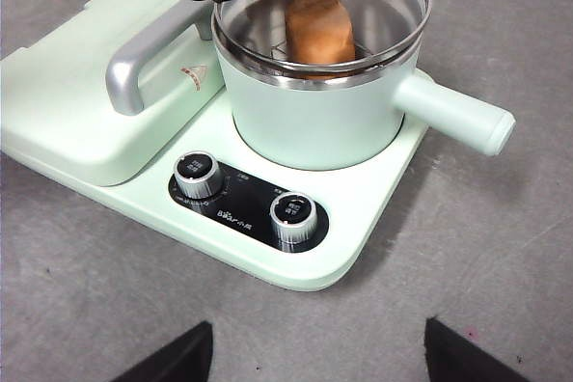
How long is a straight line from the fingertips to the lid at 61,120?
[a] 10.5 cm
[b] 31.8 cm
[c] 18.2 cm
[d] 6.0 cm
b
